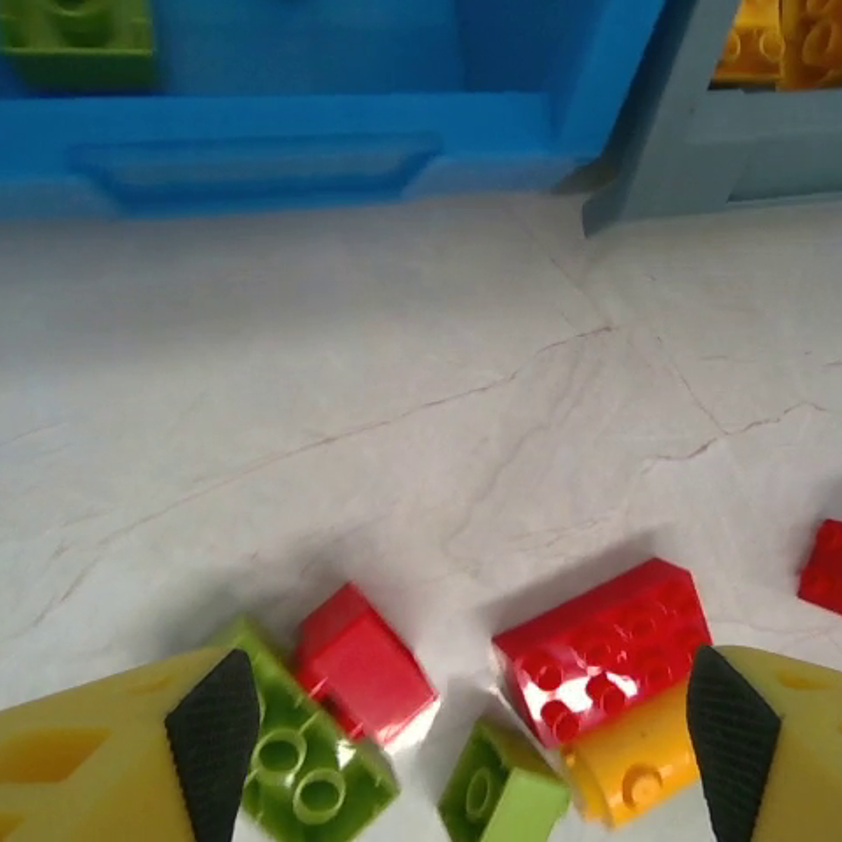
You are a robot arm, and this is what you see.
- how far do the fingers have to go forward to get to the lime green brick at pixel (64, 44)
A: 23 cm
B: 16 cm
C: 34 cm
D: 11 cm
- D
- For the lime green brick at pixel (64, 44), what's the left/right correction for the gripper?
A: right: 9 cm
B: left: 9 cm
- B
